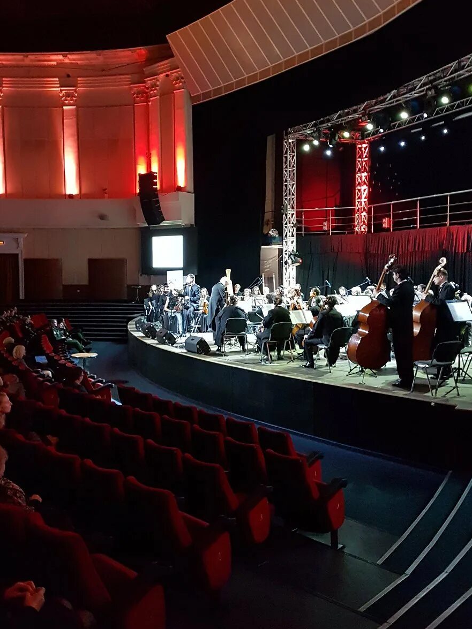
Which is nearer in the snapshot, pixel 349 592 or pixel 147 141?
pixel 349 592

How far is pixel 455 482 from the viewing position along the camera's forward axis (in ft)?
18.3

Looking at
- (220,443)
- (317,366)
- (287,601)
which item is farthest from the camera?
(317,366)

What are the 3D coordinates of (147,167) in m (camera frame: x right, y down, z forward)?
(-3.30, -5.51, 20.31)

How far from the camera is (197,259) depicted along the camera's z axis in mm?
18093

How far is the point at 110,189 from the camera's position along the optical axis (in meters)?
20.5

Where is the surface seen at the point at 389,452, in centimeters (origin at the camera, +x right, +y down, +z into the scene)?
(174, 157, 650)

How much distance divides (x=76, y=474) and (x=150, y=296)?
11546 millimetres

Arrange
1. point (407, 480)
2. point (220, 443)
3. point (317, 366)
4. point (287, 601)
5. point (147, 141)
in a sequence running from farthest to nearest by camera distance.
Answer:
point (147, 141), point (317, 366), point (407, 480), point (220, 443), point (287, 601)

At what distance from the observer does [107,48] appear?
19.0 m

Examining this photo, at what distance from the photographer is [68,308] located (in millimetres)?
18429

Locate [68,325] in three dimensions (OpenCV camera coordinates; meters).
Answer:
(-4.53, 0.30, 14.84)

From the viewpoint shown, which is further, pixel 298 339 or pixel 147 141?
pixel 147 141

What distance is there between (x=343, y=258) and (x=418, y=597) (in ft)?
47.2

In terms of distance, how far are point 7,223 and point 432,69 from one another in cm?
1519

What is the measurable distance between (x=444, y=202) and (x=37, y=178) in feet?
46.6

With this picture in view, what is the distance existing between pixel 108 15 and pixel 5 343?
13981mm

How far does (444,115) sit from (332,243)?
4.87 meters

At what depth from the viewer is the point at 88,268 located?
20.7 meters

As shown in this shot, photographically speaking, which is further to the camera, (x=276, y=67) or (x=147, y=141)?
(x=147, y=141)

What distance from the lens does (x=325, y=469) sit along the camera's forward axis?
6.14 meters

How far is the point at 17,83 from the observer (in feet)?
63.8

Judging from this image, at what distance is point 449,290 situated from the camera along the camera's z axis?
7.91 m
